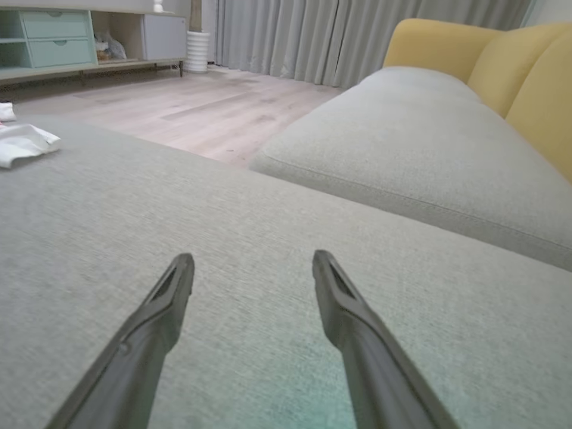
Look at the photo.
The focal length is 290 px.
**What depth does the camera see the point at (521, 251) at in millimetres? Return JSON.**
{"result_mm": 410}

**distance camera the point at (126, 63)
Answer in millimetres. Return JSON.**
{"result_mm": 2185}

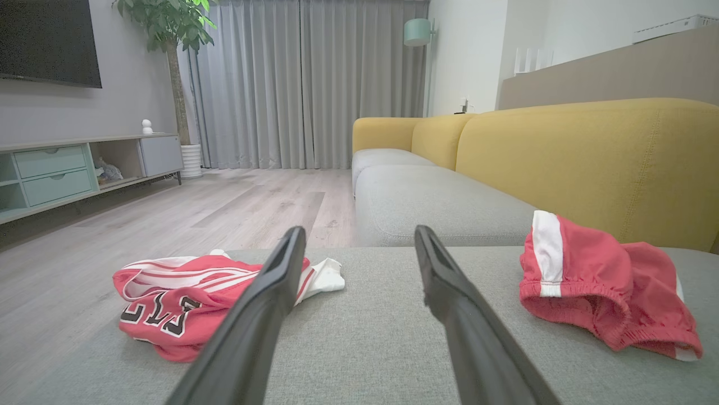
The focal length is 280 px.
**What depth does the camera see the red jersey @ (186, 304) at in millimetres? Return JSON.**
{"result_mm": 271}

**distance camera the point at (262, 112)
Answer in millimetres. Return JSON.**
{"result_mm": 3523}

